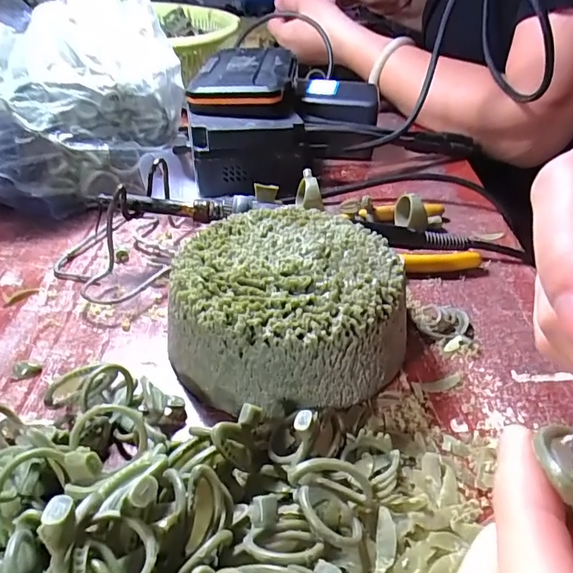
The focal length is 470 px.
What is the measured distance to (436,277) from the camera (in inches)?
10.52

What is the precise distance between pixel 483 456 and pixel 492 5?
1.391 feet

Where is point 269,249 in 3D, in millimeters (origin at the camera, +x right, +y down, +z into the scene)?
(-8, -16, 209)

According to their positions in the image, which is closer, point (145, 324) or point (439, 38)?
point (145, 324)

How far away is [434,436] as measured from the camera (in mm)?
183

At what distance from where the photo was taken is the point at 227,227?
222 millimetres

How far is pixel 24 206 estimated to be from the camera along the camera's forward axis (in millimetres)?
318

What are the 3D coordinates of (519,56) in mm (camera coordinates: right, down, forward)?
(194, -192, 394)

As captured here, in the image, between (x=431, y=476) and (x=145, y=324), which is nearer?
(x=431, y=476)

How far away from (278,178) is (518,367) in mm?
203

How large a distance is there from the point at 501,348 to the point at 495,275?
0.204 feet

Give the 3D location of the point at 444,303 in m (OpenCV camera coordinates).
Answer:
(0.084, 0.009, 0.252)

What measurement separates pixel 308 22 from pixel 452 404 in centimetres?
42.8

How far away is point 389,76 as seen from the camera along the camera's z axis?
0.477m

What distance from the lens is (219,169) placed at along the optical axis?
326mm

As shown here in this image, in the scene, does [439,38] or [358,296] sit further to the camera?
[439,38]

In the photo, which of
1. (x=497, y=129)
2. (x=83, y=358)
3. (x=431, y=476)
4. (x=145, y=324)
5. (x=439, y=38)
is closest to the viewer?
(x=431, y=476)

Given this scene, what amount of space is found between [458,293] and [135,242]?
19.4cm

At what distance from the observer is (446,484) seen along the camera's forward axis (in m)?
0.165

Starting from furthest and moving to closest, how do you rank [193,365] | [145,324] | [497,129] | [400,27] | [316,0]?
1. [400,27]
2. [316,0]
3. [497,129]
4. [145,324]
5. [193,365]

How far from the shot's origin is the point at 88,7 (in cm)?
37.9

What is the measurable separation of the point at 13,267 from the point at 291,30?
386 mm

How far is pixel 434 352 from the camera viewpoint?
0.222 meters
